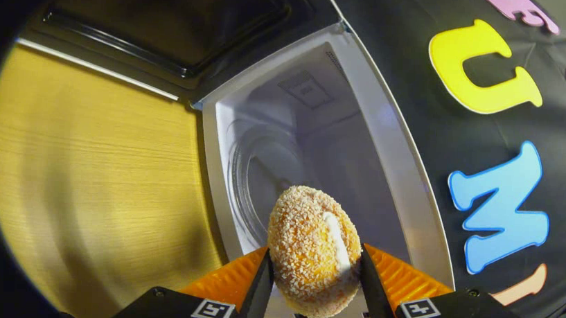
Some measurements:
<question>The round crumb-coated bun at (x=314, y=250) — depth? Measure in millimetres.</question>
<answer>107 mm</answer>
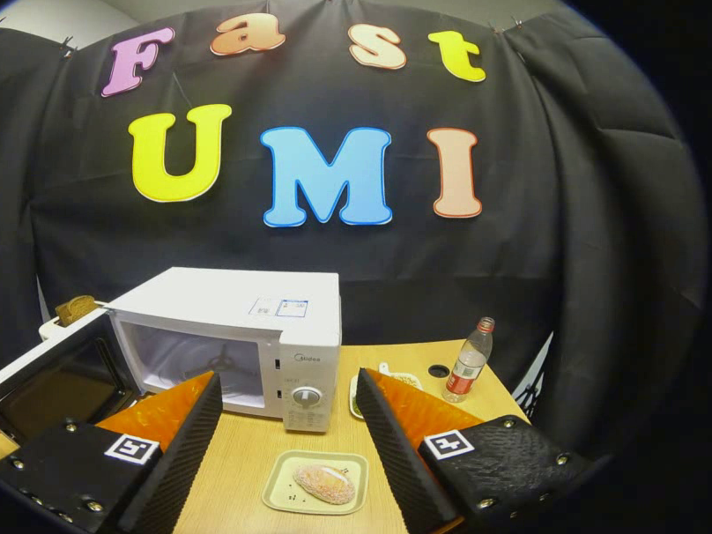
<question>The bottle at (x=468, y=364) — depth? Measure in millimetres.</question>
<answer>455 mm</answer>
